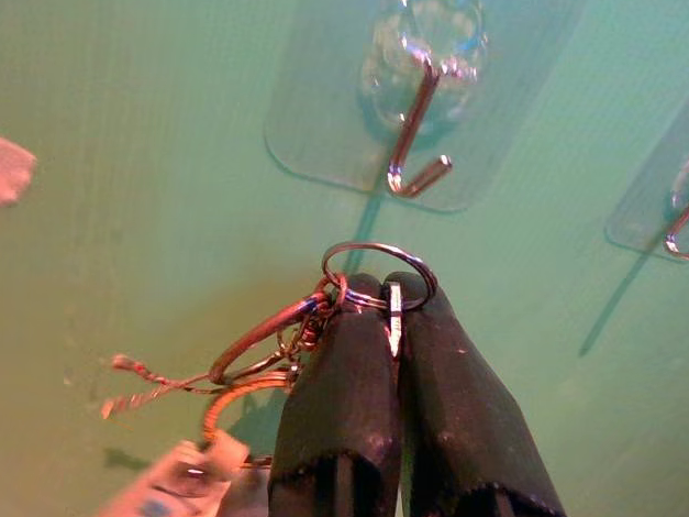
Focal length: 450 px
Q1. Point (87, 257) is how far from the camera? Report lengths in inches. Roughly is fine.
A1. 5in

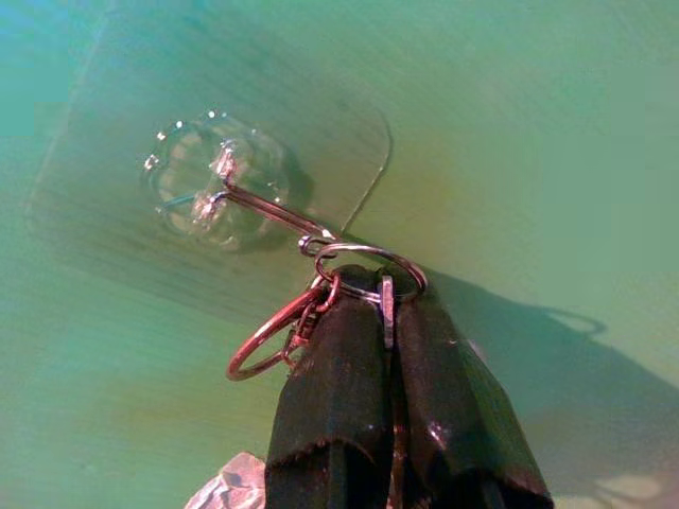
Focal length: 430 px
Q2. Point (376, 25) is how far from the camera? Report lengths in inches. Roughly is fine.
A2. 3in

